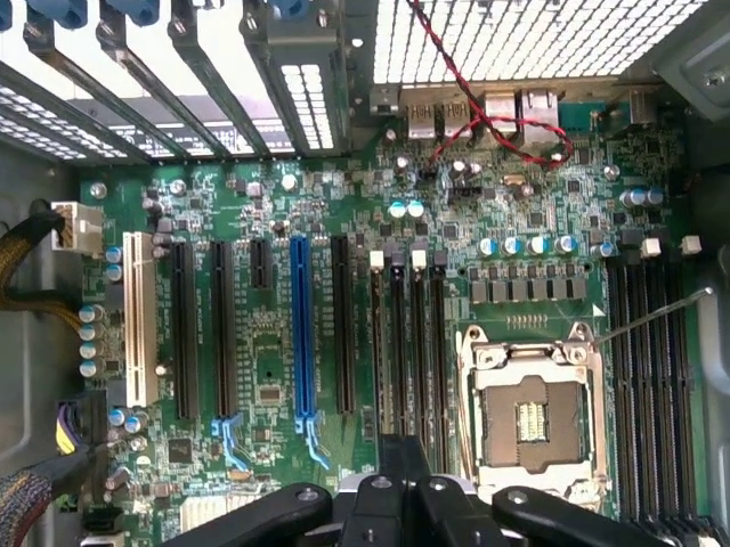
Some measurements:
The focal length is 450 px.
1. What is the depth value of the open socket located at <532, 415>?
About 23.0 cm
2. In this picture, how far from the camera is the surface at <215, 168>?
About 23.5 cm
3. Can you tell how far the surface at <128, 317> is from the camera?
About 21.7 cm
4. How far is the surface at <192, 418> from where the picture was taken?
About 22.6 cm
